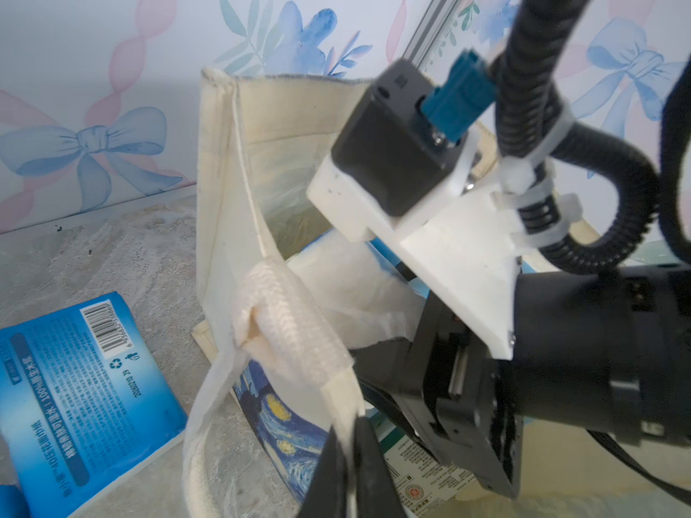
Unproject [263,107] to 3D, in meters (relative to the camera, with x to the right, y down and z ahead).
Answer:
(-0.036, -0.062, 0.130)

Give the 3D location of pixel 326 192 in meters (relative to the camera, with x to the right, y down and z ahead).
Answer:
(-0.006, -0.021, 0.098)

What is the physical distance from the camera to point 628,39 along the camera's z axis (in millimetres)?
378

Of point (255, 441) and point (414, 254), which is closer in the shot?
point (414, 254)

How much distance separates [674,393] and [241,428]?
1.065ft

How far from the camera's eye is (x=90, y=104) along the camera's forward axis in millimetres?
281

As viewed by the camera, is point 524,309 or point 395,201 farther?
point 524,309

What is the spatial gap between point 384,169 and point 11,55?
323mm

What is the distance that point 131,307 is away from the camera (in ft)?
1.023

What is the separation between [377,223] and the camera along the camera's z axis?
8.9 cm

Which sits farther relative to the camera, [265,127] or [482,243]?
[265,127]

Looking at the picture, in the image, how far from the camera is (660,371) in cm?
8.2

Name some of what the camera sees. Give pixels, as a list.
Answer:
- rope handle [288,331]

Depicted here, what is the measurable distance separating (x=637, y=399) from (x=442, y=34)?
0.607 metres

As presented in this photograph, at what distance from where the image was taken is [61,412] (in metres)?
0.204

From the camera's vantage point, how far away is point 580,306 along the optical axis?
0.324 feet

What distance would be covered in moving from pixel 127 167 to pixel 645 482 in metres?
0.551

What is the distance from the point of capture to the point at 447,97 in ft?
0.236
